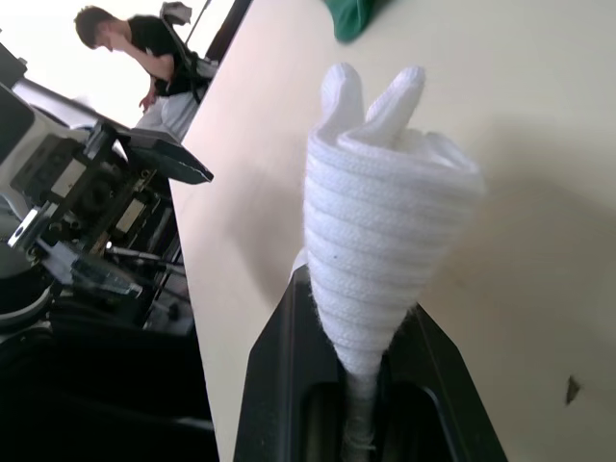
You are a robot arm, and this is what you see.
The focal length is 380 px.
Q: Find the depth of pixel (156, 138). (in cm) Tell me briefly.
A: Approximately 21.2 centimeters.
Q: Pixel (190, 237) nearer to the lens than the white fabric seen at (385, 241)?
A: No
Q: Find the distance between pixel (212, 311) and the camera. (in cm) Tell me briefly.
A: I'd estimate 30.9 centimeters.
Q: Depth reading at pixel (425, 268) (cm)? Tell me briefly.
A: Pixel (425, 268) sits about 6.0 centimeters away.
